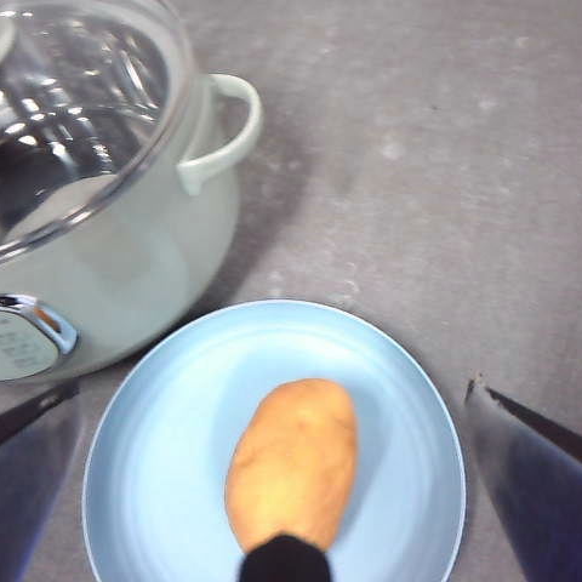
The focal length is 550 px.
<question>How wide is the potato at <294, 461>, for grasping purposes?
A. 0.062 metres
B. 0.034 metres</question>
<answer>A</answer>
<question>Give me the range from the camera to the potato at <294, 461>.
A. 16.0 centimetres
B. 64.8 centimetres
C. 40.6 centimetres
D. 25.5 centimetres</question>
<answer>D</answer>
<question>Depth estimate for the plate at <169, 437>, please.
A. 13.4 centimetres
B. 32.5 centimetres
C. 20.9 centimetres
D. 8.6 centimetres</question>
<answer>B</answer>
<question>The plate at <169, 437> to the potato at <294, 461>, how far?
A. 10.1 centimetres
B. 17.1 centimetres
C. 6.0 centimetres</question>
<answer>A</answer>
